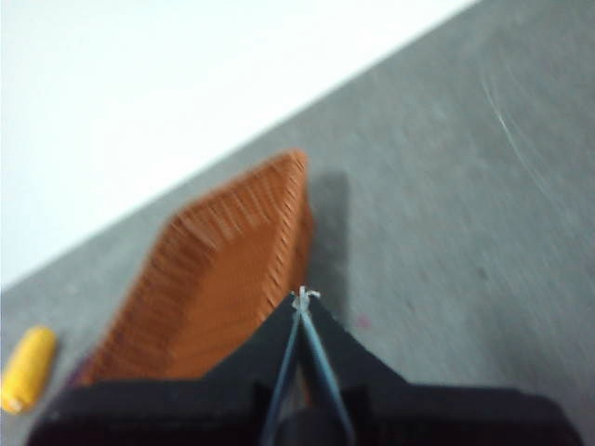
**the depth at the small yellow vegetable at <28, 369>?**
0.514 metres.

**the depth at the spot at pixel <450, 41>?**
0.607 metres.

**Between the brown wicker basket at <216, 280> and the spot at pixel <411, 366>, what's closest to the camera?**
The spot at pixel <411, 366>.

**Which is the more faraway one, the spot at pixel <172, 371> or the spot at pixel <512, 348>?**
The spot at pixel <172, 371>.

